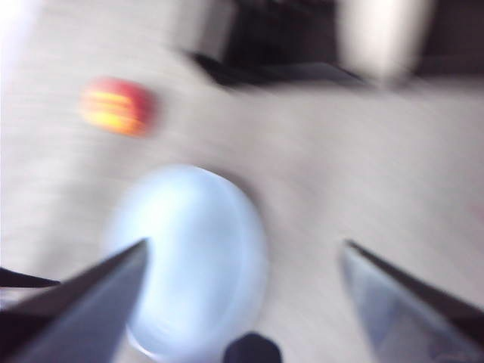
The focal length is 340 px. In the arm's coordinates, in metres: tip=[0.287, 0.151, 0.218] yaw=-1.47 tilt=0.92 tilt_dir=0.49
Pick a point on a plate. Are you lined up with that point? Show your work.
Plate: at (193, 257)
Where the gripper would land if lowered straight down: (348, 303)
Error right in the image: about -0.166 m
Error up in the image: about 0.056 m
Image right, in the arm's axes = (cos(yaw), sin(yaw)) = (cos(-1.47), sin(-1.47)) = (0.101, -0.995)
Image up, in the arm's axes = (-sin(yaw), cos(yaw)) = (0.995, 0.101)
Move = error right * image right + error up * image up = -0.166 * (0.101, -0.995) + 0.056 * (0.995, 0.101) = (0.039, 0.171) m
Target = tip + move = (0.287, 0.151) + (0.039, 0.171) = (0.326, 0.322) m
Distance to move = sqrt(0.039^2 + 0.171^2) = 0.175 m
Lined up (within 0.02 m)? 0.175 >= 0.02, so no
